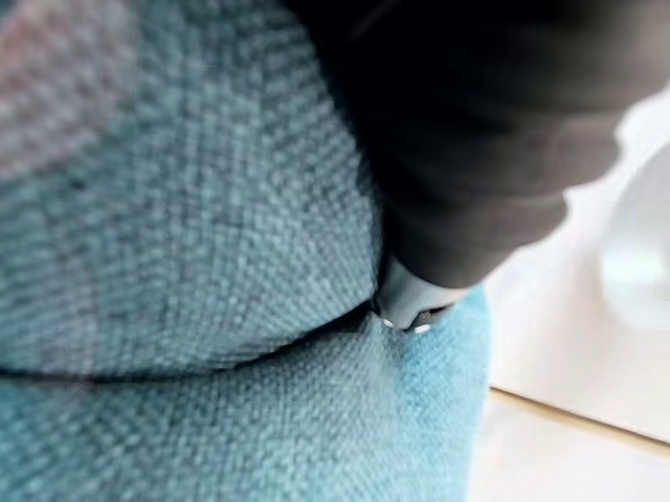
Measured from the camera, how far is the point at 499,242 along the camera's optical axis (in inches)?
2.59

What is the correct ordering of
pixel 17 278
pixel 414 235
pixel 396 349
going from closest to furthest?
pixel 17 278, pixel 414 235, pixel 396 349

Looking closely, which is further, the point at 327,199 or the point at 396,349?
the point at 396,349

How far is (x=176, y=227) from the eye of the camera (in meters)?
0.05

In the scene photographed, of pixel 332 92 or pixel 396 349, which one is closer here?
pixel 332 92

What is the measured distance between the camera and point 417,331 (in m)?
0.10

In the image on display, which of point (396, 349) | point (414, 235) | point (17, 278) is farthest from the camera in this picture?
point (396, 349)

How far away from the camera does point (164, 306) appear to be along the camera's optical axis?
5.5cm

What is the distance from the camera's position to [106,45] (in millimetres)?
40

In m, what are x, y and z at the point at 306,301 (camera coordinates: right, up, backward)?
(-0.008, -0.009, -0.068)

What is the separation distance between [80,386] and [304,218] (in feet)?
0.16

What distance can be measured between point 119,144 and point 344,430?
0.229 feet

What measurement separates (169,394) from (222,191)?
40 mm

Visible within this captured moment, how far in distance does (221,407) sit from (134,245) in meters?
0.04

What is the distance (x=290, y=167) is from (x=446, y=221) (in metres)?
0.03

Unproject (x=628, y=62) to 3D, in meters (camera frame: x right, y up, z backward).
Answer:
(0.040, 0.028, -0.044)

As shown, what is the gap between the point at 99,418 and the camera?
53 mm

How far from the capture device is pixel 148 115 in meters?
0.04

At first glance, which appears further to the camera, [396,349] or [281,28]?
[396,349]

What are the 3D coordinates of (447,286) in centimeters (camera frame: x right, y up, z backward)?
(2.4, -0.6, -7.4)

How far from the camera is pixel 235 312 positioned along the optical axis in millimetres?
61

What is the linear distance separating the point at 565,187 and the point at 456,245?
0.071ft

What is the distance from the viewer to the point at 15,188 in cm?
4.3
